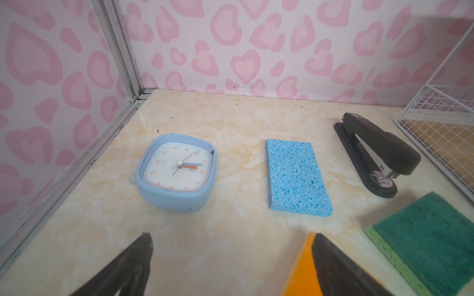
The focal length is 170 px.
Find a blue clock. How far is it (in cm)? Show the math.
Location: (173, 178)
Edges: (140, 160), (213, 184)
Size in the image = sqrt((213 - 140)^2 + (184 - 160)^2) = 77 px
Physical size: about 9.1 cm
Distance = focal length * physical size / size in the image = 170 * 9.1 / 77 = 20.1 cm
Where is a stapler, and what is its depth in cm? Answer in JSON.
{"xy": [382, 156], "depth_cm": 23.0}
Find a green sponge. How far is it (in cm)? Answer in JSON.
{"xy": [423, 238], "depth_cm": 18.1}
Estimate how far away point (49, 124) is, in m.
0.27
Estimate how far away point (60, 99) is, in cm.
27.9
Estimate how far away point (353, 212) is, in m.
0.22
